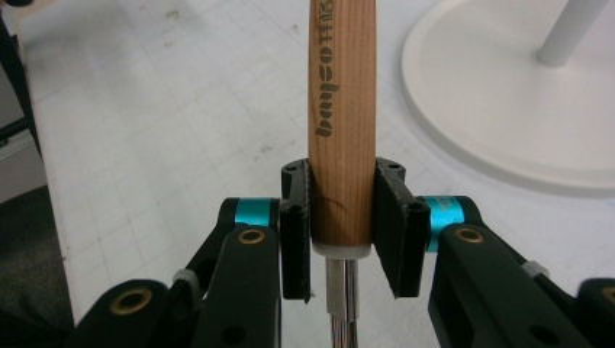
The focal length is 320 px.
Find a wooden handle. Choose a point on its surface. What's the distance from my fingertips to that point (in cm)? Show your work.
Where the fingertips would meet: pixel (332, 192), depth ~ 11.2 cm
Wooden handle: pixel (343, 18), depth ~ 8.4 cm
Forward = object depth - fingertip depth = 8.4 - 11.2 = -2.8 cm
Right of the fingertips ~ 0.1 cm
Down from the fingertips ~ -4.8 cm
Total distance = sqrt(forward**2 + right**2 + down**2) = sqrt((-2.8)**2 + 0.1**2 + (-4.8)**2) = 5.6 cm
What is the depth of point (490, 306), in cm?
4.9
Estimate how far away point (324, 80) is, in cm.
8.7
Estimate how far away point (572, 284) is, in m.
0.160
